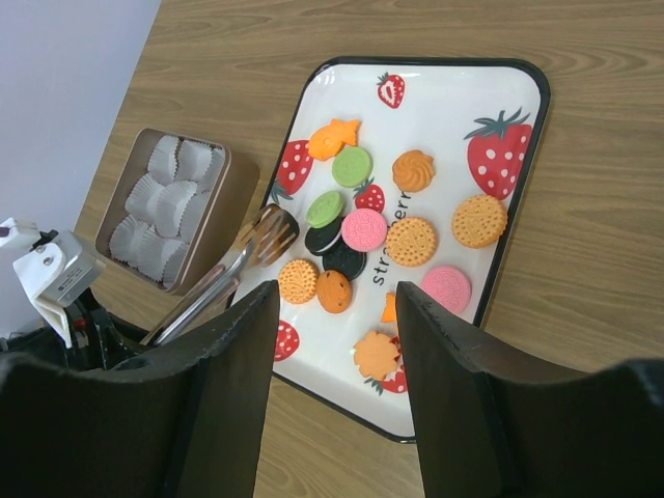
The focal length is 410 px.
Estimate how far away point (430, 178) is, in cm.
38.5
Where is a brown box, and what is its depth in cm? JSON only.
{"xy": [236, 184], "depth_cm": 47.1}
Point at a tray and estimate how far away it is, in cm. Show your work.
Pixel: (450, 92)
Edges: (331, 405), (436, 58)
Size in the image = sqrt((436 - 331)**2 + (405 - 58)**2) = 363 px
True size ~ 35.6 cm
Distance = focal length * true size / size in the image = 410 * 35.6 / 363 = 40.2 cm
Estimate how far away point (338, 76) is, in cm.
46.2
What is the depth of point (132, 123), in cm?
65.8
